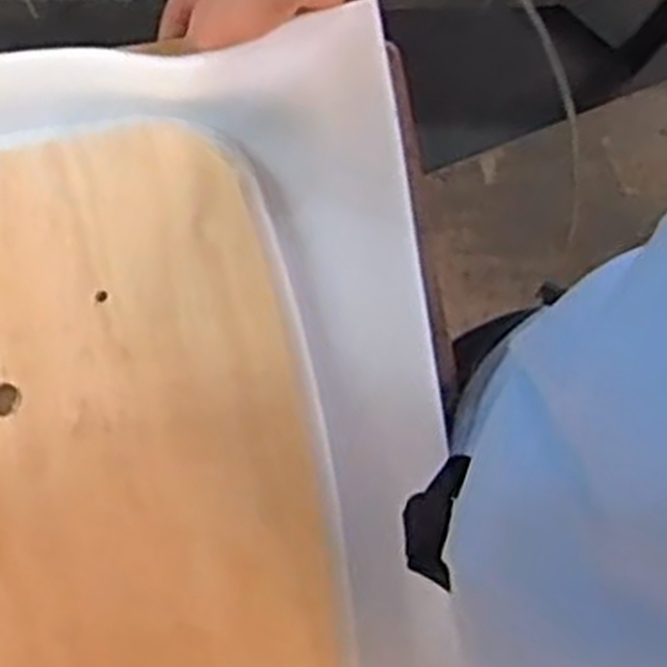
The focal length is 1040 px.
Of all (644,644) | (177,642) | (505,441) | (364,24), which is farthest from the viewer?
(364,24)

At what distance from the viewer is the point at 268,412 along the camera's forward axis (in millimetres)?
560

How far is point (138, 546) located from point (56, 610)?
0.052 meters

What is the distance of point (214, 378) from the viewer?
22.16 inches

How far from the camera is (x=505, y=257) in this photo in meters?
1.498

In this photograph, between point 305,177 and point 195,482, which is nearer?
point 195,482

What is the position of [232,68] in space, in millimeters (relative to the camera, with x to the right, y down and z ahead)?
(-60, -157, 605)

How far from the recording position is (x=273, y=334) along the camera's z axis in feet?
1.874

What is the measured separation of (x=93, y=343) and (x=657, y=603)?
341 mm

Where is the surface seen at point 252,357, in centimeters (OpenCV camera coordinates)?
(-4.4, 1.3, 56.7)

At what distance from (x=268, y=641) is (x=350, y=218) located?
234 millimetres

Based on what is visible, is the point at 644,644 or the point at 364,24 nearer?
the point at 644,644

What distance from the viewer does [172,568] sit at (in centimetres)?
54.4

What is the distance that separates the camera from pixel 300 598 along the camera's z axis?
21.50 inches

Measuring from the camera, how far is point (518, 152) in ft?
4.952

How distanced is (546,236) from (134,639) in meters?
1.079

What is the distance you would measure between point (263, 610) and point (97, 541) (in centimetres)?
9.2

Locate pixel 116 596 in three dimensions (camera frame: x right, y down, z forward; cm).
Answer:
(-11.1, 13.4, 54.2)

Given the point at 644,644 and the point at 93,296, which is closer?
the point at 644,644

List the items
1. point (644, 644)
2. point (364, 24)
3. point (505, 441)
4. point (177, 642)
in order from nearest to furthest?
point (644, 644)
point (505, 441)
point (177, 642)
point (364, 24)

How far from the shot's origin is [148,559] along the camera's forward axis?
54.3 centimetres

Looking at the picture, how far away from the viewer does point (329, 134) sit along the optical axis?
2.035 feet

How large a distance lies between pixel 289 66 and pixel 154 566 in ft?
0.962
